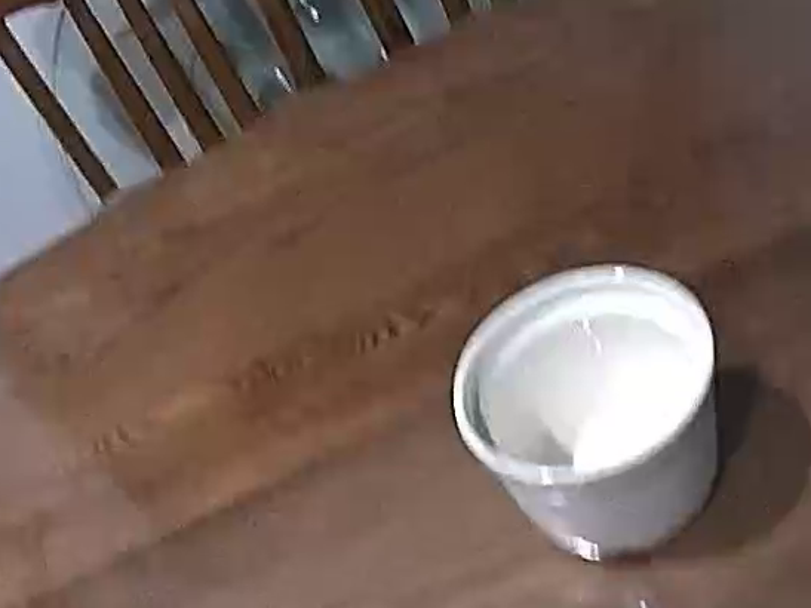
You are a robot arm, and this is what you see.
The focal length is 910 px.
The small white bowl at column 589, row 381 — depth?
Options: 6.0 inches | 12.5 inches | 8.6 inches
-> 12.5 inches
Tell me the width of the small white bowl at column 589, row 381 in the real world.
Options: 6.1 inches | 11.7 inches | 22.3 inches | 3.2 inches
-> 3.2 inches
